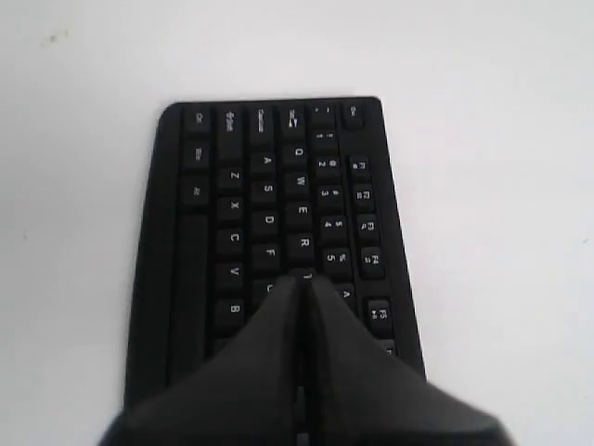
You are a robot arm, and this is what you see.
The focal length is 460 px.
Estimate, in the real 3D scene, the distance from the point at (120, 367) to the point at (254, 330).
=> 0.181 m.
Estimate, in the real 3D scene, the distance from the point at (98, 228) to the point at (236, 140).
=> 0.094 m.
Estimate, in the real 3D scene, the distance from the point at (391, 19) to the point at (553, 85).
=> 0.128 m.
